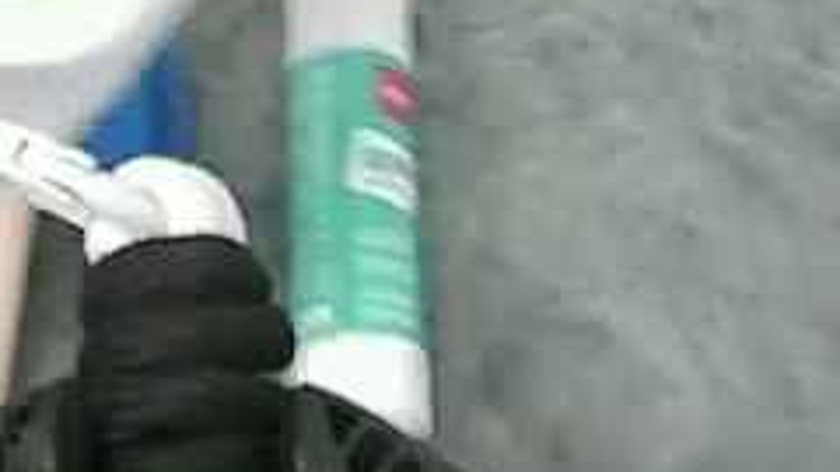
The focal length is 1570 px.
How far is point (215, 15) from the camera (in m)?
0.256
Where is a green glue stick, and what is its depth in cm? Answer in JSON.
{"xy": [358, 180], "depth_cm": 23.8}
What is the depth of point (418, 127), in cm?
25.4
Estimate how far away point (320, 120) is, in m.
0.244
